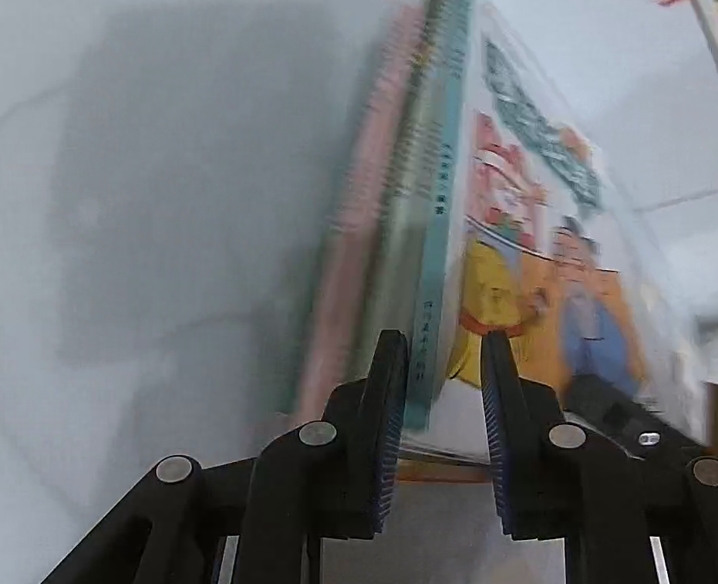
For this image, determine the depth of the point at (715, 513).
55 millimeters

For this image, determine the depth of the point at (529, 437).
85 millimeters

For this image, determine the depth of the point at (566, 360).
187 millimeters

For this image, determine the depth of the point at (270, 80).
197 millimeters

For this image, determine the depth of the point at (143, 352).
147 millimeters

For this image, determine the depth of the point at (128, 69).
153 millimeters

